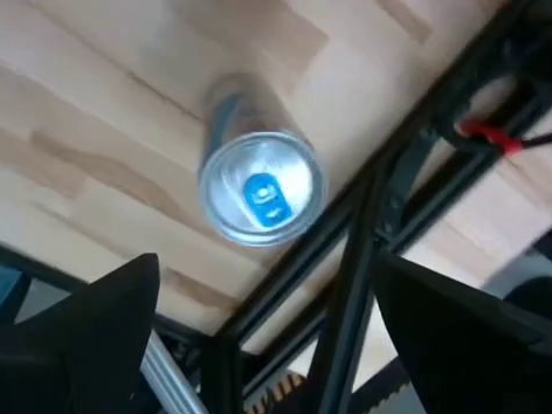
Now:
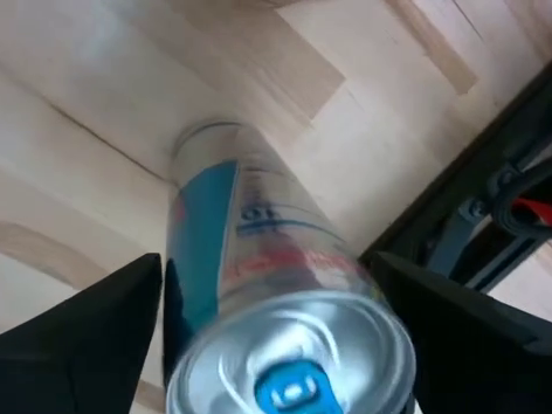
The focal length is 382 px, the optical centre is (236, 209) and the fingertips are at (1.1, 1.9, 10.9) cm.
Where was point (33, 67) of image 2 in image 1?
[116, 48]
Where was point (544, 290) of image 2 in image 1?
[517, 206]
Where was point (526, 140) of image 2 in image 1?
[472, 75]
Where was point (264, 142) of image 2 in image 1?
[269, 89]
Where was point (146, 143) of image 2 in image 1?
[191, 96]
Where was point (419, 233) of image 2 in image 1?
[389, 155]
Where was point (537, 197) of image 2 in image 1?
[488, 123]
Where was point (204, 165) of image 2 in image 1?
[220, 99]
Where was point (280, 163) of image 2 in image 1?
[275, 99]
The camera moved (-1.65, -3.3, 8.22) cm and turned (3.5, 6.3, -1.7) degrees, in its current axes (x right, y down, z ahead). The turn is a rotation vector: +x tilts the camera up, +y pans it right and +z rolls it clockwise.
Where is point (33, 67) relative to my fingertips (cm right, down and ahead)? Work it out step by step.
Match in image 1: (116, 48)
Lens distortion: small
With the camera's turn undone = (116, 48) rotated by (-3.5, -6.3, 1.7) degrees = (76, 65)
Disparity in x = 76 - 33 = 43 px
Pixels from centre = 76 - 236 = -160 px
Depth = (focal length * move right - pixels from centre * move ahead) / disparity = (382 * (-1.65) - (-160) * 8.22) / 43 = (-630.3 - (-1315.2)) / 43 = 684.9 / 43 = 15.9 cm
Right of the camera = (x - centre x) * depth / focal length = (33 - 236) * 15.9 / 382 = -8.4 cm
Down from the camera = (y - centre y) * depth / focal length = (67 - 209) * 15.9 / 382 = -5.9 cm
From the fingertips = (right, down, depth) - fingertips = (-8.4, -5.9, 15.9) - (1.1, 1.9, 10.9) = (-9.5, -7.8, 5.0) cm
Between the fingers? no
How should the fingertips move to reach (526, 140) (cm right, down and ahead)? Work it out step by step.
Match in image 1: (472, 75)
Lens distortion: small
With the camera's turn undone = (472, 75) rotated by (-3.5, -6.3, 1.7) degrees = (417, 113)
Disparity in x = 417 - 526 = -109 px
Pixels from centre = 417 - 236 = 181 px
Depth = (focal length * move right - pixels from centre * move ahead) / disparity = (382 * (-1.65) - 181 * 8.22) / (-109) = (-630.3 - 1487.82) / (-109) = -2118.12 / (-109) = 19.4 cm
Right of the camera ~ 15.0 cm
Down from the camera ~ -3.5 cm
From the fingertips = (right, down, depth) - fingertips = (15.0, -3.5, 19.4) - (1.1, 1.9, 10.9) = (13.9, -5.4, 8.5) cm
Between the fingers? no
